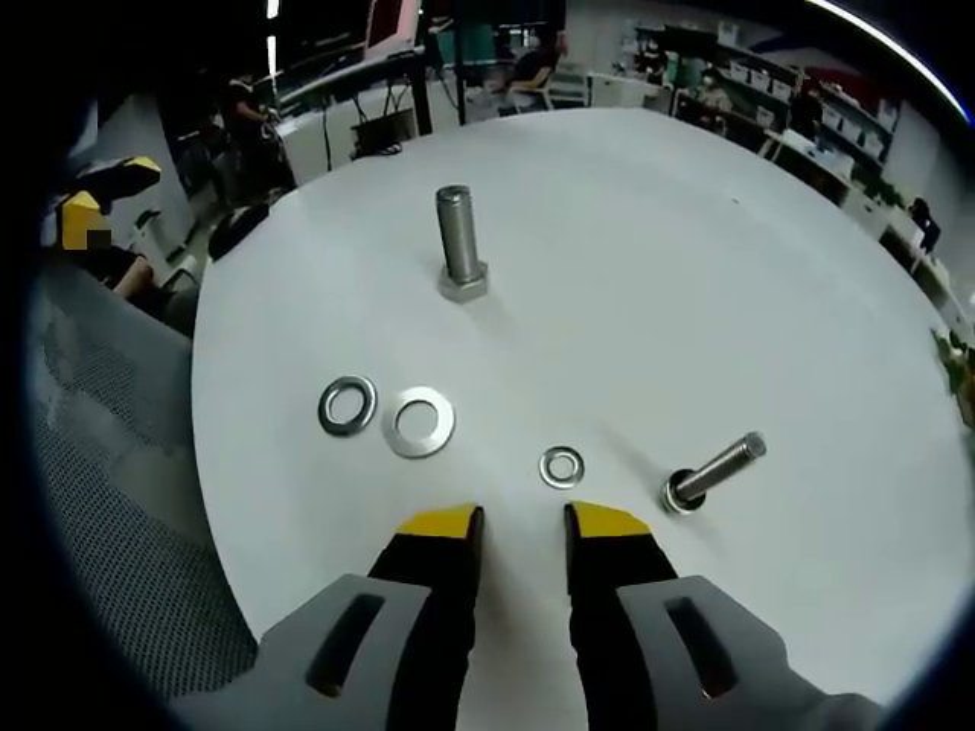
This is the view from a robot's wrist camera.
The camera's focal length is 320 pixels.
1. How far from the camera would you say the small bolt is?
Looks like 9.1 cm.
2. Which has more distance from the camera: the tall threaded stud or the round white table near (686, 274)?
Probably the round white table.
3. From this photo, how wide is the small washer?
About 2.0 cm across.
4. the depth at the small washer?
I'd say 13.5 cm.
